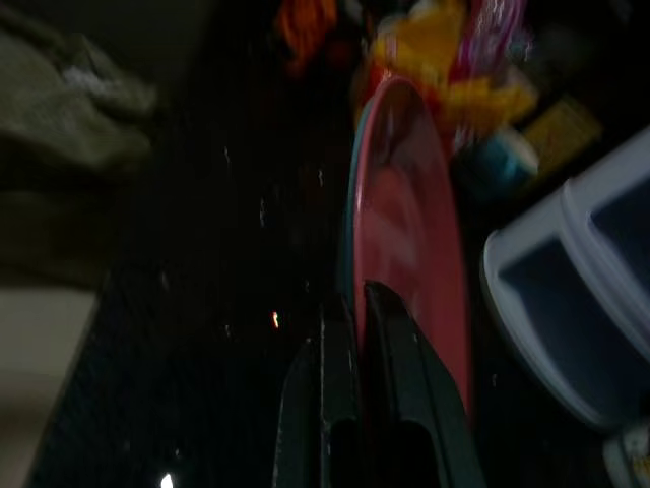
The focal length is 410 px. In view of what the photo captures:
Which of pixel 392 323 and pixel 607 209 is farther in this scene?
pixel 607 209

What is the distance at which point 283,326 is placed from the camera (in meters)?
0.236

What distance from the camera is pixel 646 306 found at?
32.0 cm

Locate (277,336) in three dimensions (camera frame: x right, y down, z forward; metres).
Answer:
(-0.028, 0.058, 0.229)

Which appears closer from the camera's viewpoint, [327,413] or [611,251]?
[327,413]

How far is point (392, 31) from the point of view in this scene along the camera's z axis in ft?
1.385

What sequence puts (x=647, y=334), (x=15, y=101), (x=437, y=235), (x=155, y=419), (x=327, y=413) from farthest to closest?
(x=15, y=101) > (x=647, y=334) > (x=437, y=235) > (x=155, y=419) > (x=327, y=413)

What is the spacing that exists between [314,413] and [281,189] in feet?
0.838

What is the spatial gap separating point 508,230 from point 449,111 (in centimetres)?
14.9

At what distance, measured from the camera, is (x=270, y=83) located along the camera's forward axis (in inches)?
15.86

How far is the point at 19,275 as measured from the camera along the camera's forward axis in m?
0.911

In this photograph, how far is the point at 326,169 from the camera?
36.9 cm

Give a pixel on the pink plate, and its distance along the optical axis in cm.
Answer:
[407,224], 20.7 cm

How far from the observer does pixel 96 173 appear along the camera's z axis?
769 millimetres

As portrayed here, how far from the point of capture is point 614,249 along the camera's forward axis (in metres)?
0.348

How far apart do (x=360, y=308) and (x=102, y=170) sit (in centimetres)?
80.5

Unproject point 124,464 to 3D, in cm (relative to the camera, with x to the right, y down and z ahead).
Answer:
(-7.7, 8.8, 15.2)

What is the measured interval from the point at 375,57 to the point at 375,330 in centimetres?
38.4
